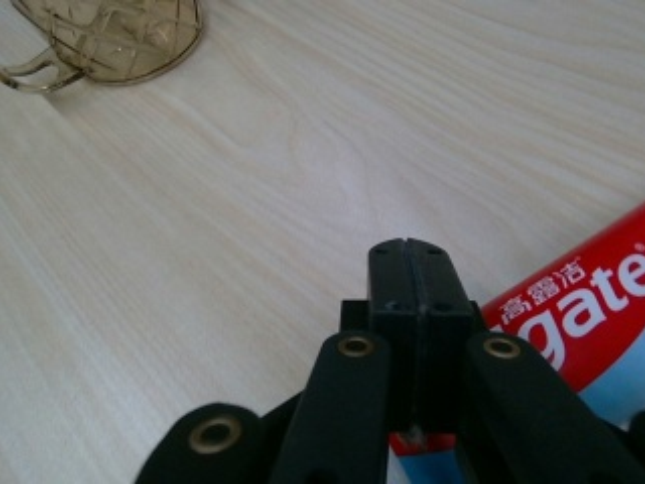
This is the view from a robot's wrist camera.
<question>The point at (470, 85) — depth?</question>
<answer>0.178 metres</answer>
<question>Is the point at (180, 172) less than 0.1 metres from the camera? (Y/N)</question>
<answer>N</answer>
